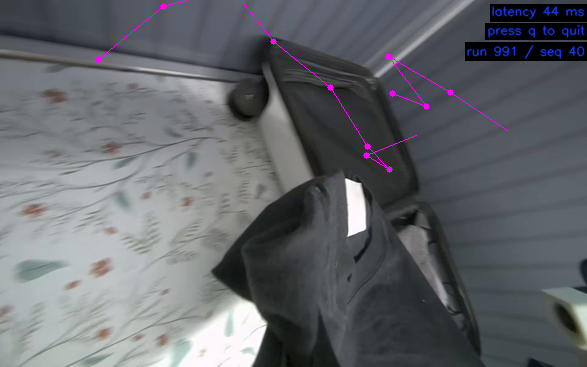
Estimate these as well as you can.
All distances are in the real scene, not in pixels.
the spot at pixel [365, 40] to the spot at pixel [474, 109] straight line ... 0.30 metres
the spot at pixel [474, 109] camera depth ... 0.47 metres
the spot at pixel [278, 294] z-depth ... 0.08 metres
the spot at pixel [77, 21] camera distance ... 0.26 metres
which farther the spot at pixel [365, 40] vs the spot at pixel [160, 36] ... the spot at pixel [365, 40]
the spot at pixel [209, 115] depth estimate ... 0.35 metres
